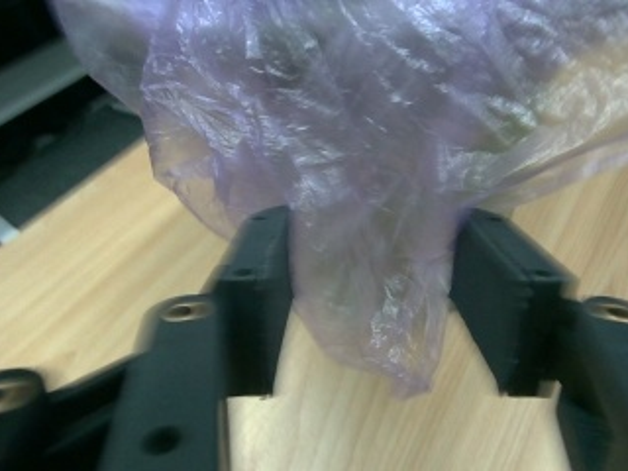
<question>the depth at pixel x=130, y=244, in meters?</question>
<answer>0.379 meters</answer>
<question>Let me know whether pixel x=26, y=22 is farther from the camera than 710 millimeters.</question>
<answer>Yes</answer>
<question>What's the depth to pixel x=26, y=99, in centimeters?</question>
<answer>173.2 centimeters</answer>
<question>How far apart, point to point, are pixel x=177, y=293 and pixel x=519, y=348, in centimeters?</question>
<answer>28.9 centimeters</answer>
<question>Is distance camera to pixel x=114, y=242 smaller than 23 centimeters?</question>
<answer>No</answer>
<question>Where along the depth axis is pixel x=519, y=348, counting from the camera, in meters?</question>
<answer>0.074 meters</answer>
